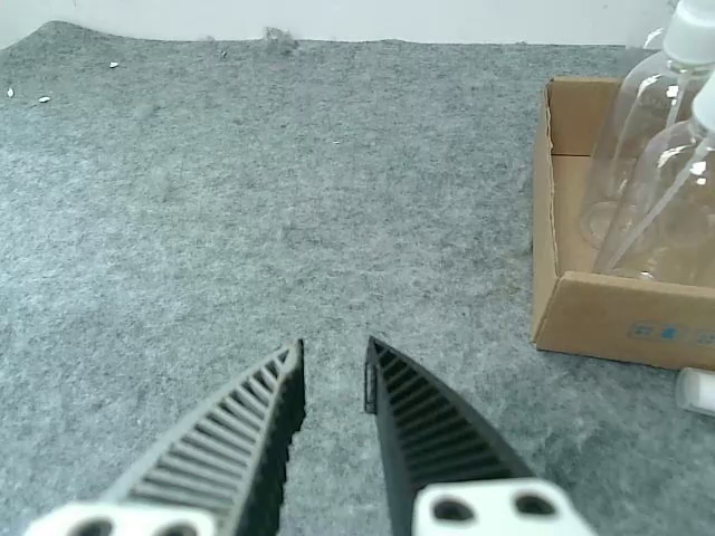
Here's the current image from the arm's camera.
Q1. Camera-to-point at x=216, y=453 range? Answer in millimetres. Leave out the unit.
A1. 90

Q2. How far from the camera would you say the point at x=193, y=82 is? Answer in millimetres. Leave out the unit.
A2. 440

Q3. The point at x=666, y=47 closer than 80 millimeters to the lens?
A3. No.

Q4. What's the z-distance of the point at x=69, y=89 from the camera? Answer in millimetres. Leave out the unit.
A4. 451

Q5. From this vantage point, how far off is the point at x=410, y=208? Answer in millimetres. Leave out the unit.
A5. 310

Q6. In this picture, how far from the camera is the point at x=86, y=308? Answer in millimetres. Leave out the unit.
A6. 283

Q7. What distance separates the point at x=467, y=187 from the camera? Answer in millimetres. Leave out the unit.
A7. 319

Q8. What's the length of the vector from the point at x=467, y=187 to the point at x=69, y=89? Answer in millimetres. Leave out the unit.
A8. 369

